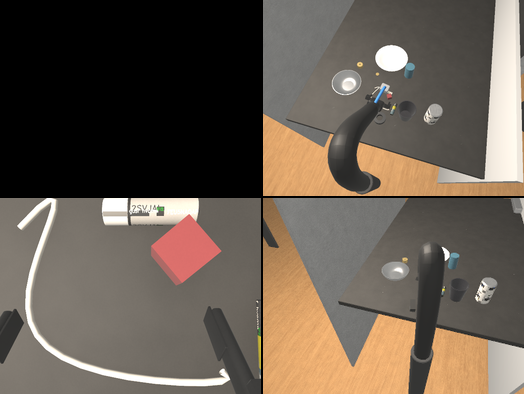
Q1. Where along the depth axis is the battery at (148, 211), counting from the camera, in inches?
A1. 4.0

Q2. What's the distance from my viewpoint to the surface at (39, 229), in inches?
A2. 4.8

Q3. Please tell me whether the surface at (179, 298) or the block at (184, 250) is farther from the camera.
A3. surface at (179, 298)

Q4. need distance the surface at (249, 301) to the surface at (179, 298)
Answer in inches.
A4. 1.5

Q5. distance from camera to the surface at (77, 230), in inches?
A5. 4.7

